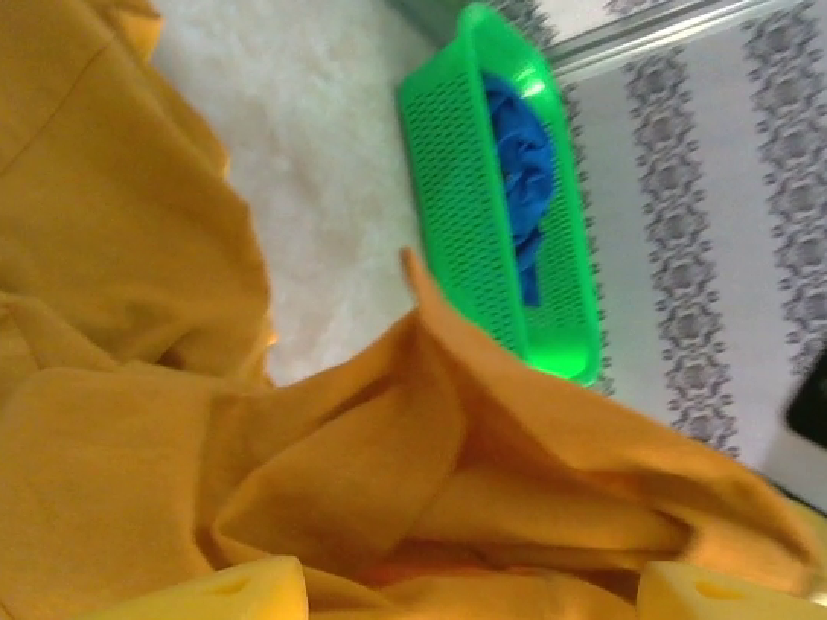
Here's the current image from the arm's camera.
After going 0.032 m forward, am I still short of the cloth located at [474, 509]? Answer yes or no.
Yes
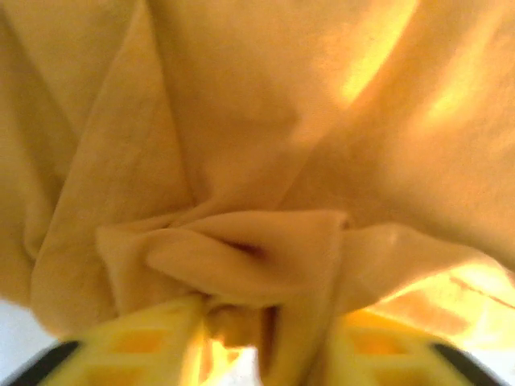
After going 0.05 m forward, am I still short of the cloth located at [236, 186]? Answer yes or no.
No
